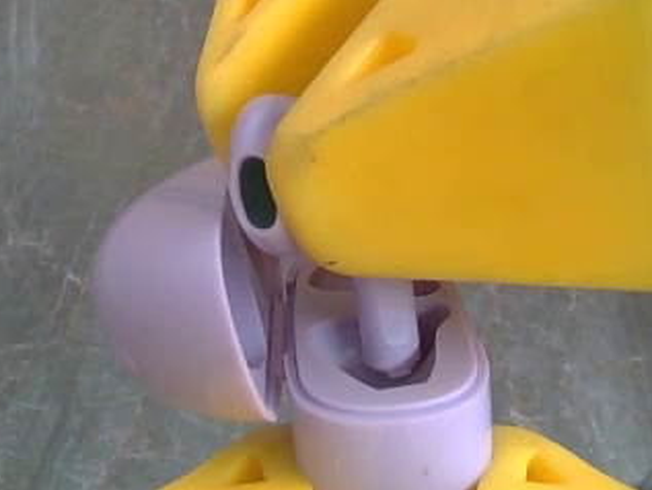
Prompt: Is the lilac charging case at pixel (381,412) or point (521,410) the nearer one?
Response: The lilac charging case at pixel (381,412).

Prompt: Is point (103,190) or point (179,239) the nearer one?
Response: Point (179,239).

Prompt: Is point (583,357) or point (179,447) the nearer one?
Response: Point (179,447).

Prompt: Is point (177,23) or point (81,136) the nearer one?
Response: Point (81,136).

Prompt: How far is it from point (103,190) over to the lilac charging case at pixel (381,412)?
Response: Around 19.4 inches.

